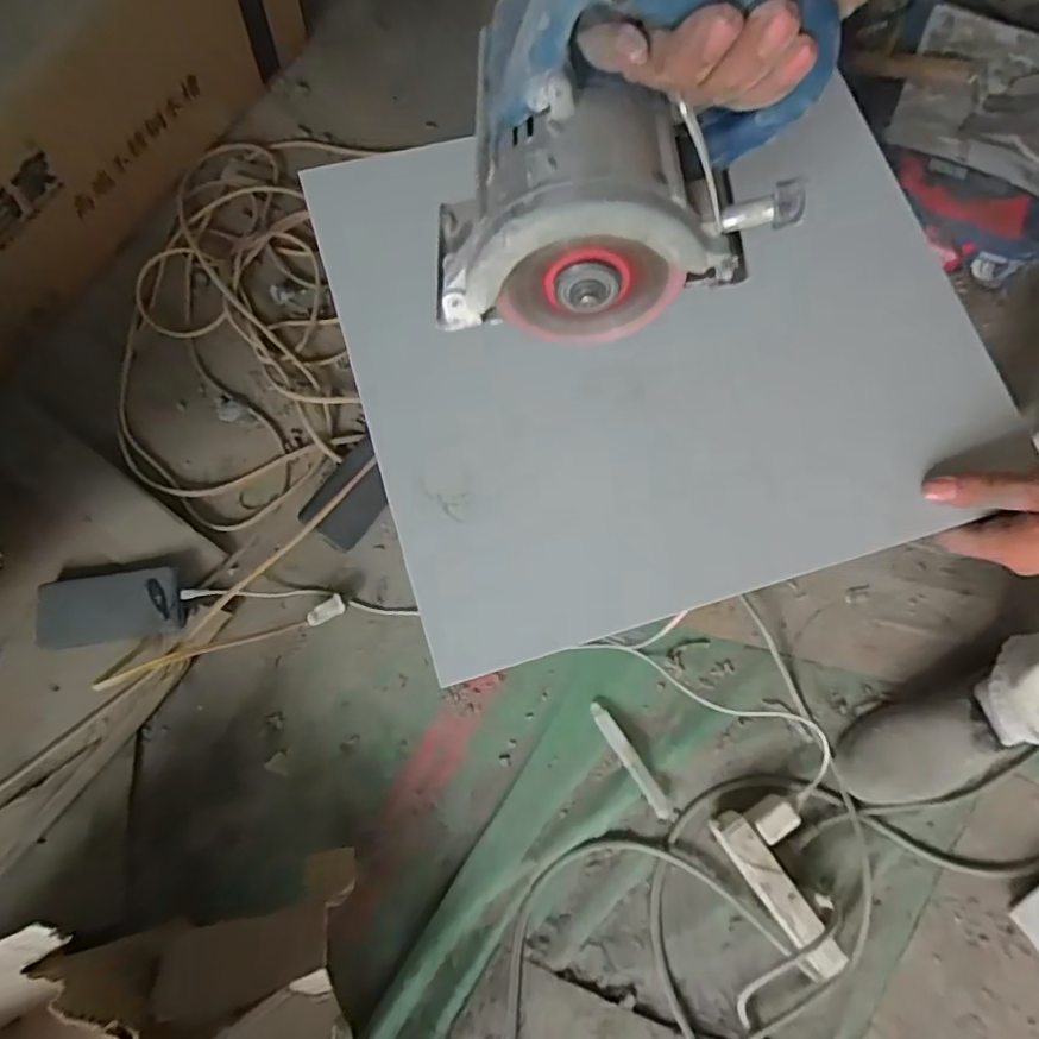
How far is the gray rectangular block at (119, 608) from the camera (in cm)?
76.7
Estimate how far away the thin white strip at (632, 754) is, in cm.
77.9
